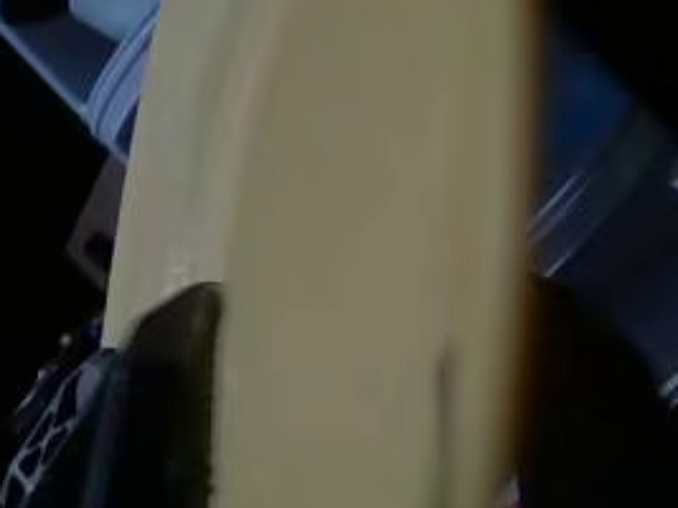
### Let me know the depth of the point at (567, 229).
48.9 cm

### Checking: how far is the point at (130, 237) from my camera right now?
24.2 cm

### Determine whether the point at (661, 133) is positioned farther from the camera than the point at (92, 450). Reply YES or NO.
YES

